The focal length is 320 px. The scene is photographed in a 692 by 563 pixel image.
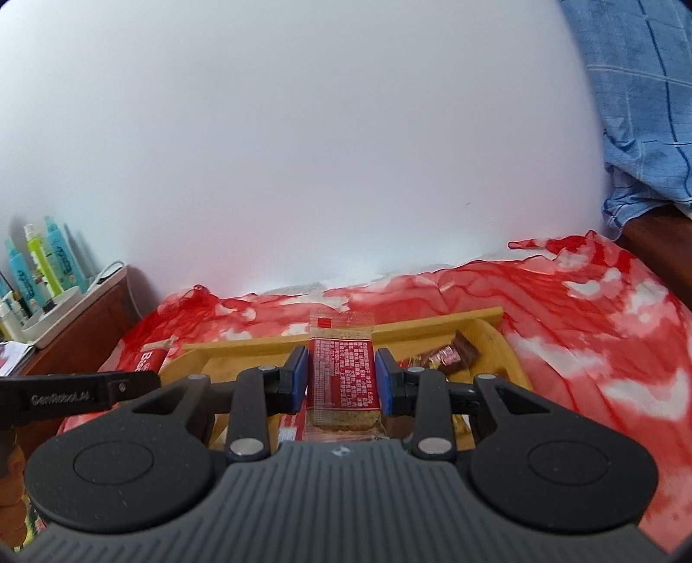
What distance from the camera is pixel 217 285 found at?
2.010 ft

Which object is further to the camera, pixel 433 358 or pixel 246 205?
pixel 246 205

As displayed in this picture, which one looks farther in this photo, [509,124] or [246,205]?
[246,205]

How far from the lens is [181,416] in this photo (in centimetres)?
6.2

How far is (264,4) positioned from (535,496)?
22.87 inches

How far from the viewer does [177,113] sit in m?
0.460

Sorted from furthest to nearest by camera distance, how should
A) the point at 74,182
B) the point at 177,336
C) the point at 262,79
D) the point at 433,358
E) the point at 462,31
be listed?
the point at 74,182
the point at 177,336
the point at 262,79
the point at 462,31
the point at 433,358

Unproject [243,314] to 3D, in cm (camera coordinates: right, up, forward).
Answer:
(-15.3, -6.1, 48.2)

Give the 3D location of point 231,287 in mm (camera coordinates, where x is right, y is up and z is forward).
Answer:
(-218, -25, 610)

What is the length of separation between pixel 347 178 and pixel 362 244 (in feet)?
0.369

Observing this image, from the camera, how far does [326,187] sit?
49.5cm

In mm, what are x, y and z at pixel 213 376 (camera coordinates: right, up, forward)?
(-149, -116, 337)

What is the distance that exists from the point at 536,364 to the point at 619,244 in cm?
34.7

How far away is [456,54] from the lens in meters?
0.367

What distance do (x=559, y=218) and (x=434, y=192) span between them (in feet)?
0.749

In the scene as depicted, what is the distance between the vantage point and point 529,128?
397 millimetres

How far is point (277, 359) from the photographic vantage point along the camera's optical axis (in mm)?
338

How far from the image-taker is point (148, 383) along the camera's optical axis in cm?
17.2

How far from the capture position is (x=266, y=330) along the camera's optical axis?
0.425 meters

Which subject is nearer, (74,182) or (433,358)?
(433,358)

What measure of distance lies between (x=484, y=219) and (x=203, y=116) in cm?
49.5

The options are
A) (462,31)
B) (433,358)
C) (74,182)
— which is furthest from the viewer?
(74,182)

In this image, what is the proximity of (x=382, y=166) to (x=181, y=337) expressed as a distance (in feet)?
1.373
